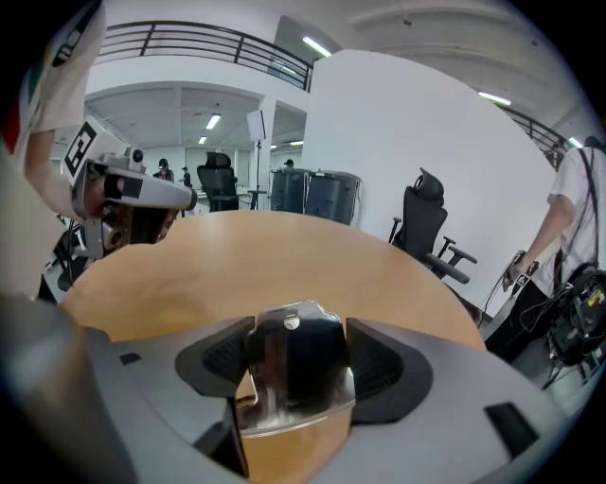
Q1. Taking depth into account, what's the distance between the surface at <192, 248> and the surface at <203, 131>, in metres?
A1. 5.885

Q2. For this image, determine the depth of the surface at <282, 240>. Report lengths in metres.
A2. 0.423

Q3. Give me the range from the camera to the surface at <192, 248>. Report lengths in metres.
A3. 0.315

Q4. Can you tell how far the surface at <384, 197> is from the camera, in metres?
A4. 1.773

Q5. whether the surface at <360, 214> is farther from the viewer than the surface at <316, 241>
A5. Yes

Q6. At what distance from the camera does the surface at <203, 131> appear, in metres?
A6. 3.510

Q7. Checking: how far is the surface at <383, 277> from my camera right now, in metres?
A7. 0.318

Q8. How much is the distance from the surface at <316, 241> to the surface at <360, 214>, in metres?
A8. 1.940

